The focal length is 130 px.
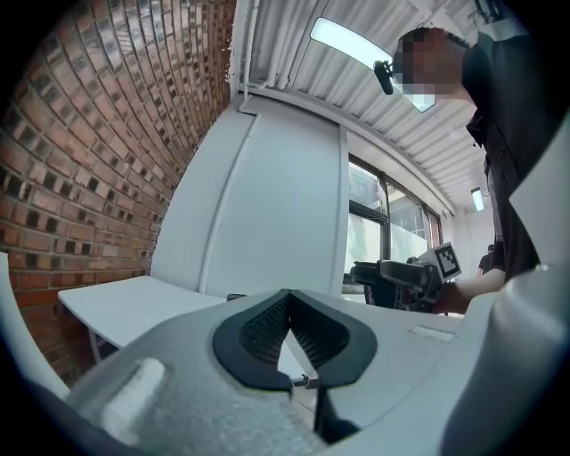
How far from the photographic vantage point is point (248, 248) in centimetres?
85.7

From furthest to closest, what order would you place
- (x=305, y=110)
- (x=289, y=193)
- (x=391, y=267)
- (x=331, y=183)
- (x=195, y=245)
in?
(x=305, y=110) → (x=331, y=183) → (x=289, y=193) → (x=195, y=245) → (x=391, y=267)

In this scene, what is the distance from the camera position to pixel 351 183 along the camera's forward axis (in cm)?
162.9

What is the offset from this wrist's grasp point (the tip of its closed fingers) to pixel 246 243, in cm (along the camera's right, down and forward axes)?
(-27.5, 6.8, 75.0)

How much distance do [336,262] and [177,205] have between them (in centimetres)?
123.3

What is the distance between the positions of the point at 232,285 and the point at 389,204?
91.55 inches

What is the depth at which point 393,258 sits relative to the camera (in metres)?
1.630

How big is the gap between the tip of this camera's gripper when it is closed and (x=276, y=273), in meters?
0.812

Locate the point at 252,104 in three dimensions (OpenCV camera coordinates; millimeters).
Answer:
(-367, -1298, 1127)

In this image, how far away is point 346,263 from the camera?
139.2 centimetres

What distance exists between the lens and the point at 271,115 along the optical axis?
1151mm

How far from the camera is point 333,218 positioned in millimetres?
1074

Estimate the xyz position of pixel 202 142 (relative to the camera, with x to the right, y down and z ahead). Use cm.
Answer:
(-70.2, -68.9, 90.8)

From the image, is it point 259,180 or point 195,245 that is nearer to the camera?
point 195,245

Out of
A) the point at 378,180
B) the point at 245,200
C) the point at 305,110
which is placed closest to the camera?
the point at 245,200

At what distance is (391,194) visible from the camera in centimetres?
187.0

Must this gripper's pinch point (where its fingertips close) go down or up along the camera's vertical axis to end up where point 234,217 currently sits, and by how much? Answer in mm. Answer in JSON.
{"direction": "up", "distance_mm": 104}

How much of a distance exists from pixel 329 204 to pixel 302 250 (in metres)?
0.463

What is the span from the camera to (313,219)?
3.352ft

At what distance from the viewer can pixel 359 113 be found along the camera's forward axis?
1317mm

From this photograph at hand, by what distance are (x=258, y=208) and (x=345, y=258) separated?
0.772 meters

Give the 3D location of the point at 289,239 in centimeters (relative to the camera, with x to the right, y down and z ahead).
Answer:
(1.7, 9.9, 94.1)

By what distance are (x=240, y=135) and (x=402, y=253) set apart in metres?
2.640

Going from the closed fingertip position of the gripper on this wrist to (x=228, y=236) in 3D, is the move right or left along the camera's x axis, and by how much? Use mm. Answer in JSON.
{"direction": "left", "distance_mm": 390}

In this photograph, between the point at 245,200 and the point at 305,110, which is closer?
the point at 245,200

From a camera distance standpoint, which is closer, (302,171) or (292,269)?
(292,269)

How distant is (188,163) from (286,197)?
2.673 ft
